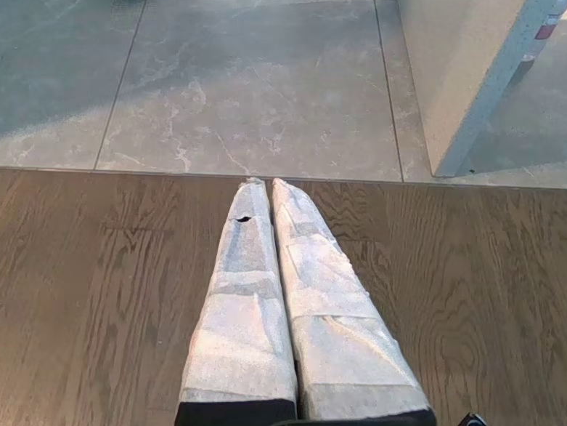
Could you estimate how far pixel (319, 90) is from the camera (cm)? 108.9 cm
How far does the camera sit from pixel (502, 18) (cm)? 70.9 cm
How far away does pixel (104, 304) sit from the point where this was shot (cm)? 76.1 cm
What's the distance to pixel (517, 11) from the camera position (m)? 0.670 m
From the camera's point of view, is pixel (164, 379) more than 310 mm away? yes
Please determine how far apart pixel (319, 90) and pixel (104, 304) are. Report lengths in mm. 659 mm
